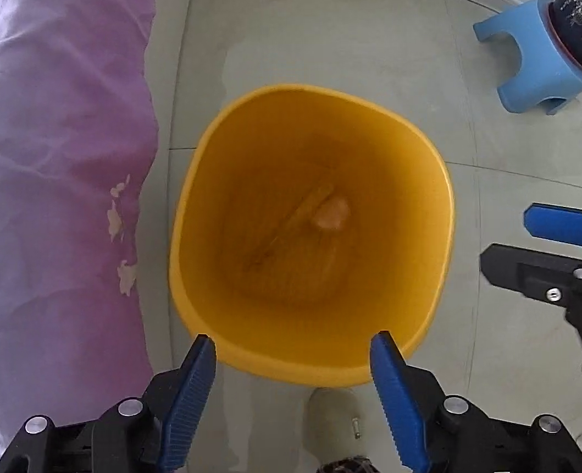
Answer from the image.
1. Can you see the yellow bin?
yes
